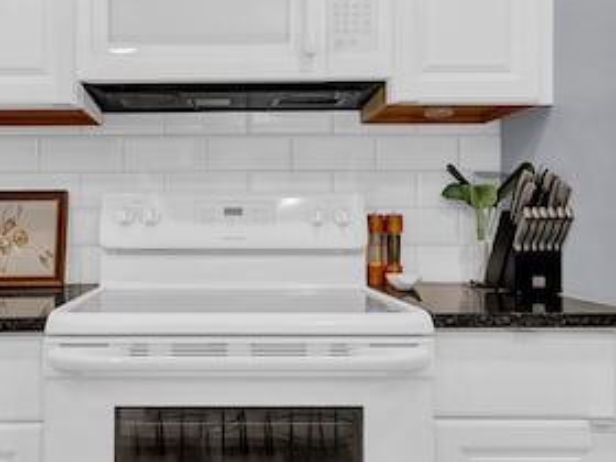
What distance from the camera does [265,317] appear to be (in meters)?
1.65

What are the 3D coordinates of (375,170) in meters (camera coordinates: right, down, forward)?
(0.19, -0.18, 2.38)

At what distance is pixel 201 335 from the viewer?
1.63 metres

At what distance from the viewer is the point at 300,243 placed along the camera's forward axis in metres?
2.21

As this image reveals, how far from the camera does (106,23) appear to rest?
1901 millimetres

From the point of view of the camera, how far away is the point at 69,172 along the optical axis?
2.29m

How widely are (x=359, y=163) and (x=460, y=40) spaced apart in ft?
1.57

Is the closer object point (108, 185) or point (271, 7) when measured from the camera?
point (271, 7)

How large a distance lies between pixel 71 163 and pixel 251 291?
65 cm

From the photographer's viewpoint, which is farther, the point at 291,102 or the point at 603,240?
the point at 291,102

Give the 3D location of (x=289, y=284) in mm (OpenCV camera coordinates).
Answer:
(-55, 145, 2207)

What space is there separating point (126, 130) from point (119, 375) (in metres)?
0.91

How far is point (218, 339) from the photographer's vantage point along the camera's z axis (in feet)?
5.37

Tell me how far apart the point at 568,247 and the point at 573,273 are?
7 centimetres

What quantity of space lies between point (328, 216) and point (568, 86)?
2.23 feet

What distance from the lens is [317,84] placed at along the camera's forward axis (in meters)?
2.11

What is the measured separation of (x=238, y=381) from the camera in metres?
1.66

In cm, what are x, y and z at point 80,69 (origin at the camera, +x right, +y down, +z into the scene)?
(-55, -39, 190)

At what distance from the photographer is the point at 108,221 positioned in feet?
7.12

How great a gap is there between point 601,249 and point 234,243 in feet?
2.96
